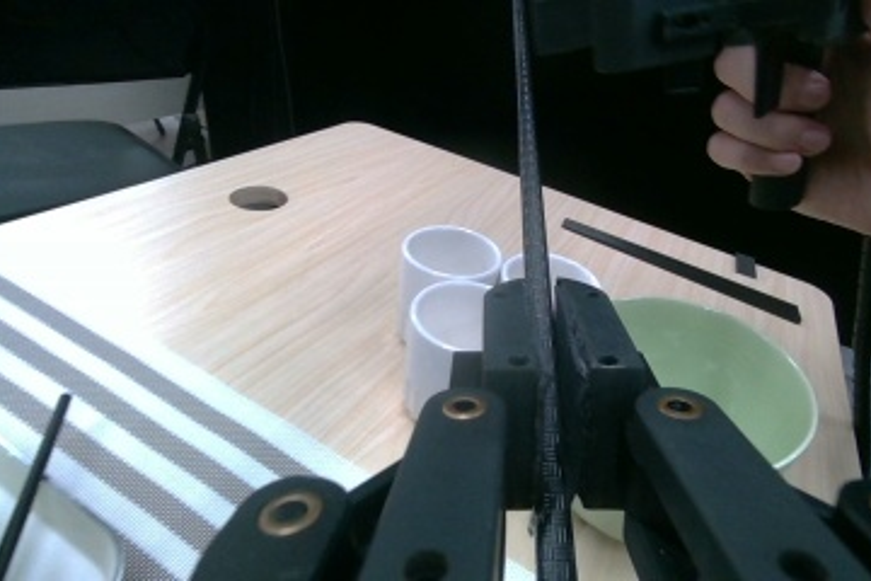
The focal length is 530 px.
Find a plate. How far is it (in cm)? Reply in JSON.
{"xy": [710, 357], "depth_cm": 29.1}
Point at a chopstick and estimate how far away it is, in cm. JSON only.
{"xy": [15, 526], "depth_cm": 19.5}
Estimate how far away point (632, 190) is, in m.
1.104
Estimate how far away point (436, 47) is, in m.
1.210
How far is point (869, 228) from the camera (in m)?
0.239
